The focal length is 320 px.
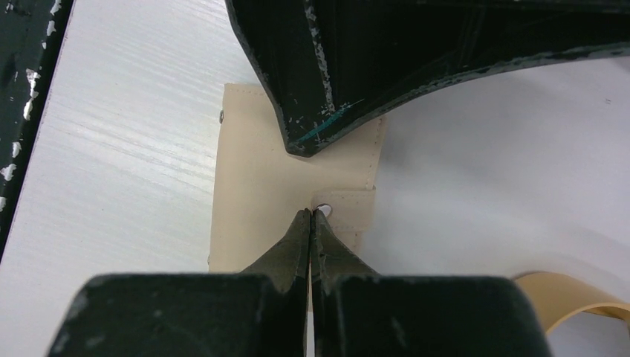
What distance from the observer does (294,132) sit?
13.1 cm

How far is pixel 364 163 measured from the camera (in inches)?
6.03

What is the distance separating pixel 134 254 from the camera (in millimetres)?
175

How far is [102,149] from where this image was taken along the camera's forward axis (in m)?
0.164

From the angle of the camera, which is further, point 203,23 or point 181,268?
point 181,268

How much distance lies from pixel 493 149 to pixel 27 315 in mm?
276

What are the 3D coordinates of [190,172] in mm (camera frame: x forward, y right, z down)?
(170, -65, -4)

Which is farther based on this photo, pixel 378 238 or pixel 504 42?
pixel 378 238

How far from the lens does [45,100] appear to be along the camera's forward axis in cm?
15.8

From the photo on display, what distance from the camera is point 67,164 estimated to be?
164 mm

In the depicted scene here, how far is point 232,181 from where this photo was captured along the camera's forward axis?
0.503 feet

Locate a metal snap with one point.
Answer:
[325,209]

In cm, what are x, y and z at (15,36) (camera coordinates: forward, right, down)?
(15.1, -14.1, -6.8)

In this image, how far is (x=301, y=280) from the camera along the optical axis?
0.074m

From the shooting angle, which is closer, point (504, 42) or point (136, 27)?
point (504, 42)

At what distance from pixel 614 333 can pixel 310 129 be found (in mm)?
225

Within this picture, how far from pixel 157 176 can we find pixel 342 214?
99 millimetres

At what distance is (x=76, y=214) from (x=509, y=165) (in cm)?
24.1
